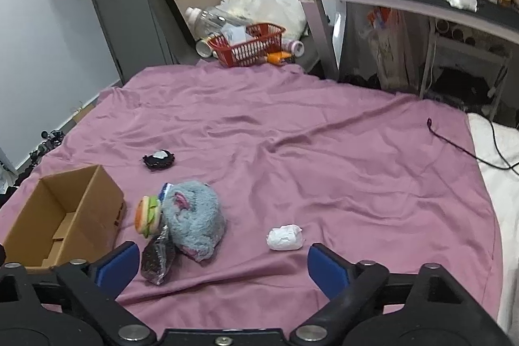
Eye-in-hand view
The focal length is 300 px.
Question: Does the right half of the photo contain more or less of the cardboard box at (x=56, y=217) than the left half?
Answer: less

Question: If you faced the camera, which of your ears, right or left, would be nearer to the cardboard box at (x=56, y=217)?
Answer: right

